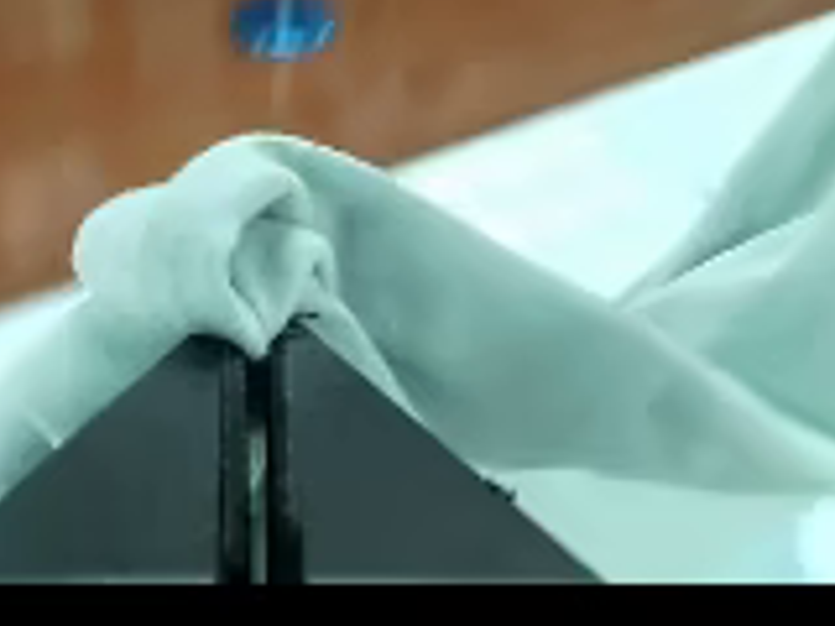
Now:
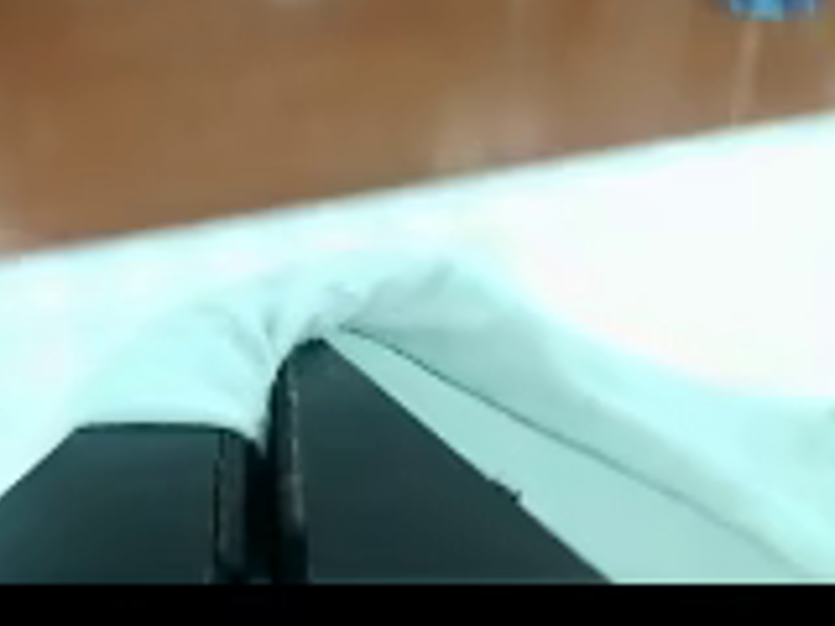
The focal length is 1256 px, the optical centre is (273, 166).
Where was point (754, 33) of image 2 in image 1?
[284, 75]
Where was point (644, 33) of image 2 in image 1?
[183, 86]
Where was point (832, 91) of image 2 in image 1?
[358, 121]
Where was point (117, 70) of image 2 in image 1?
out of view
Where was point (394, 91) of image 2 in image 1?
out of view
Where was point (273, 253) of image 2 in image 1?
out of view
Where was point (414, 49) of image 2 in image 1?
out of view
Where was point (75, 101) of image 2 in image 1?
out of view
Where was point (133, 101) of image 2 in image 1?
out of view
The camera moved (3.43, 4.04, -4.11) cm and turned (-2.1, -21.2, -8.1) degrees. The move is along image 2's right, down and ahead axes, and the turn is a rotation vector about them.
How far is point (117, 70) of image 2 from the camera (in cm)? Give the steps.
Match in image 1: out of view, so can't triangulate
Depth by eye ≈ 203.5 cm
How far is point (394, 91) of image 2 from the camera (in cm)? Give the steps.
Match in image 1: out of view, so can't triangulate
Depth by eye ≈ 195.4 cm
